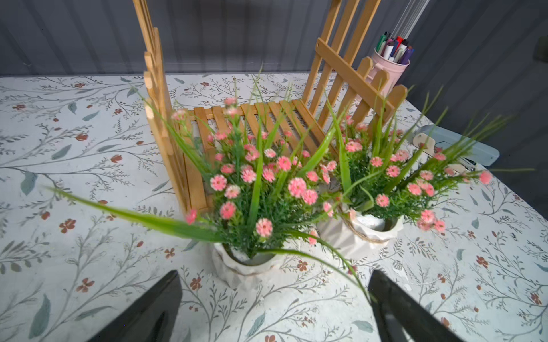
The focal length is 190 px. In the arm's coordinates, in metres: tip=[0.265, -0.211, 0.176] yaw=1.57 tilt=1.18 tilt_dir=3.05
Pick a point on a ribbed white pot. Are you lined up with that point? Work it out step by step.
Ribbed white pot: pixel (242, 276)
Spot straight below the gripper: (245, 316)
Gap right in the image ≈ -0.010 m
Gap up in the image ≈ 0.025 m
Image right, in the arm's axes = (cos(yaw), sin(yaw)) = (cos(1.57), sin(1.57)) = (0.001, 1.000)
Image up, in the arm's axes = (-sin(yaw), cos(yaw)) = (-1.000, 0.001)
Move = gap right × image right + gap up × image up = -0.010 × (0.001, 1.000) + 0.025 × (-1.000, 0.001) = (-0.025, -0.010) m
New position = tip + move = (0.265, -0.211) + (-0.025, -0.010) = (0.240, -0.221) m
Length of the move = √((-0.025)² + (-0.010)²) = 0.027 m
Lined up (within 0.02 m)? 0.027 ≥ 0.02, so no
